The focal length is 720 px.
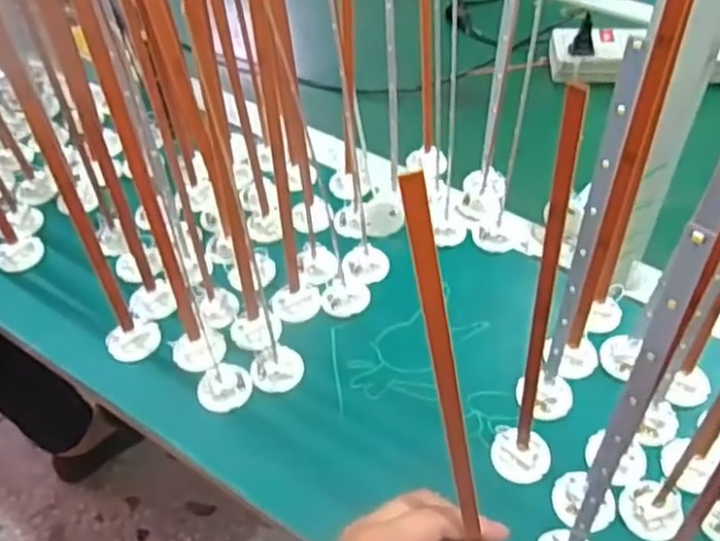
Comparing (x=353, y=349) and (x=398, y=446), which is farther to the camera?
(x=353, y=349)

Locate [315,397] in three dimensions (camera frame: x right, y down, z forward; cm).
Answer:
(-3.3, 9.4, 53.6)

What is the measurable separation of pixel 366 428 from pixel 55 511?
0.96 m

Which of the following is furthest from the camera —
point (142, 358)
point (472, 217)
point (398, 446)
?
point (472, 217)

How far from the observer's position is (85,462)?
1295 mm

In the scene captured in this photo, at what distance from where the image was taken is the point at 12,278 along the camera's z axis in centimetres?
62.7

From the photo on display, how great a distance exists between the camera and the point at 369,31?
1033mm

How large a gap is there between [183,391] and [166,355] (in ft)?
0.13

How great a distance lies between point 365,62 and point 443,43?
123 mm

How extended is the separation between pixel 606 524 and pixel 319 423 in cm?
20.5

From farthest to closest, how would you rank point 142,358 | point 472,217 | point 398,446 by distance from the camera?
point 472,217, point 142,358, point 398,446

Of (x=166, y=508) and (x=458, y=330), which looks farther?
(x=166, y=508)

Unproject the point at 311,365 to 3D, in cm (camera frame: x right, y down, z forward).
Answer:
(-3.7, 7.3, 55.3)

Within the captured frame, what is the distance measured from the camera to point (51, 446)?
4.020ft

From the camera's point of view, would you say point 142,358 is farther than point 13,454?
No

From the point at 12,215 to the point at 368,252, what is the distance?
1.039 ft

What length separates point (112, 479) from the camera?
1.29 metres

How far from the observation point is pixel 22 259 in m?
0.63

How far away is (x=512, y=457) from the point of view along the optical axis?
1.575 ft

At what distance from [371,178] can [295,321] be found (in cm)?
16.5

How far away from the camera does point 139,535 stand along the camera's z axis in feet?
4.02

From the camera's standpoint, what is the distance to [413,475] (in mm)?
481

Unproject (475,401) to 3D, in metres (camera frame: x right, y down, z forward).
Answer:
(0.086, 0.097, 0.529)
